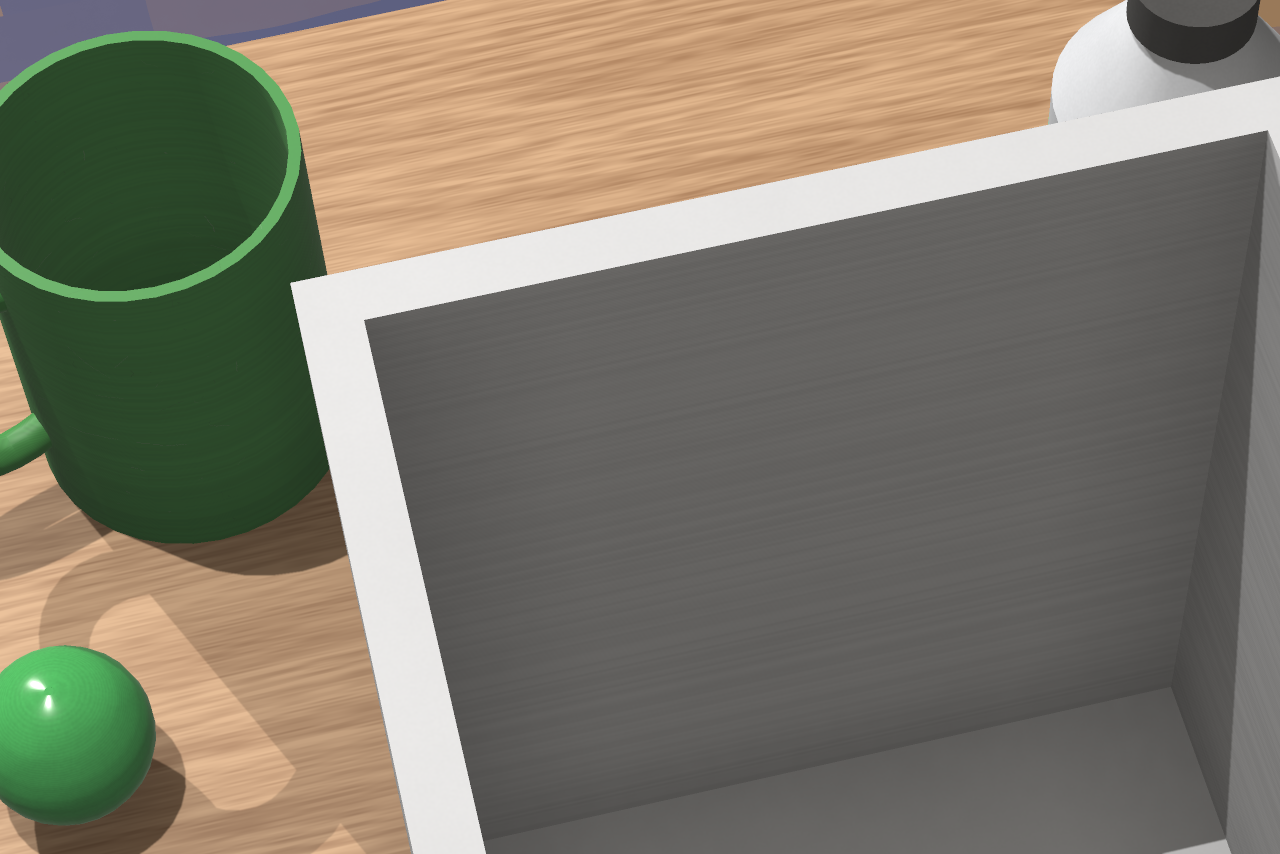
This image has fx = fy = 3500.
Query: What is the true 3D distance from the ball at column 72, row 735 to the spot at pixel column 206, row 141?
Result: 6.2 in
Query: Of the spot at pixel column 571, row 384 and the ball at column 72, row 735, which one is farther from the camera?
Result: The ball at column 72, row 735
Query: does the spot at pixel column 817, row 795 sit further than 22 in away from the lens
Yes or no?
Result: Yes
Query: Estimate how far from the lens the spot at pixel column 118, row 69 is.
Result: 33.5 in
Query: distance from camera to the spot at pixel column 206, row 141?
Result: 34.4 in
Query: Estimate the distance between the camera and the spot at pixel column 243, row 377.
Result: 33.0 in
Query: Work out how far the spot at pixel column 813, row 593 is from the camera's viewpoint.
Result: 30.5 in
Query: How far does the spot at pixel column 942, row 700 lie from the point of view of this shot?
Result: 32.6 in
